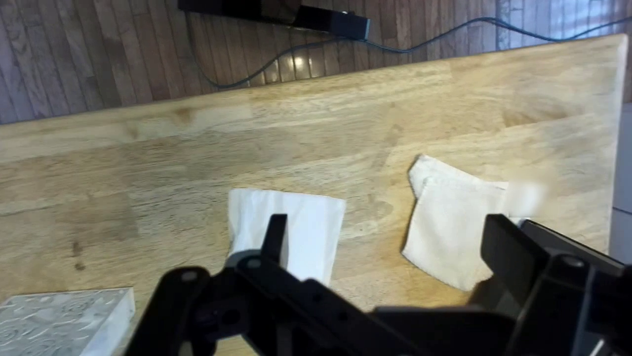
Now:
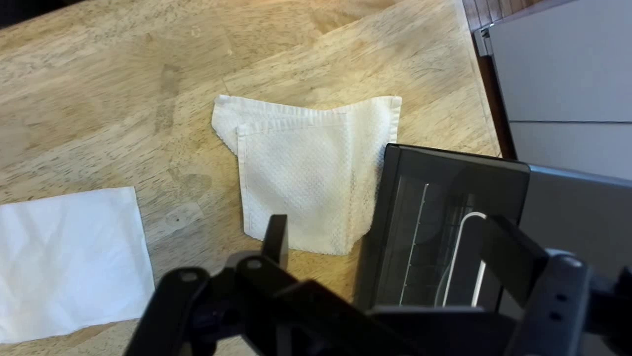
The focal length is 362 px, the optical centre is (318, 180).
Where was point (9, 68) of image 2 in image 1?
[305, 105]
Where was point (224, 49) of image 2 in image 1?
[435, 123]
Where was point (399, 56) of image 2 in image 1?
[556, 155]
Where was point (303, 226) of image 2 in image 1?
[444, 260]
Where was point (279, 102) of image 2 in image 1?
[457, 167]
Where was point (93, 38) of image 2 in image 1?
[359, 98]
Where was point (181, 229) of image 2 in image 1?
[361, 236]
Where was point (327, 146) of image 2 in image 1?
[482, 208]
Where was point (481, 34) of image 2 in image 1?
hidden
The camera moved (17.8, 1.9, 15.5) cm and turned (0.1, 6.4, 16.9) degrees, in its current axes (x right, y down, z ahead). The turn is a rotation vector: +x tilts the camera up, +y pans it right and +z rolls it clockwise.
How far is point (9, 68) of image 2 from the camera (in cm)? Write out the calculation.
Same point in image 1: (305, 105)
Lens distortion: small
Corrected for the turn = (305, 105) rotated by (-0.1, -6.4, -16.9) degrees = (243, 118)
Disparity in x = 243 - 9 = 234 px
Pixels from centre = 243 - 318 = -75 px
Depth = (focal length · move right - pixels from centre · move ahead) / disparity = (362 · 17.8 - (-75) · 15.5) / 234 = (6443.6 - (-1162.5)) / 234 = 7606.1 / 234 = 32.5 cm
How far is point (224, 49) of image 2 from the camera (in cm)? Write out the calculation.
Same point in image 1: (435, 123)
Lens distortion: small
Corrected for the turn = (435, 123) rotated by (-0.1, -6.4, -16.9) degrees = (372, 100)
Disparity in x = 372 - 224 = 148 px
Pixels from centre = 372 - 318 = 54 px
Depth = (focal length · move right - pixels from centre · move ahead) / disparity = (362 · 17.8 - 54 · 15.5) / 148 = (6443.6 - 837) / 148 = 5606.6 / 148 = 37.9 cm
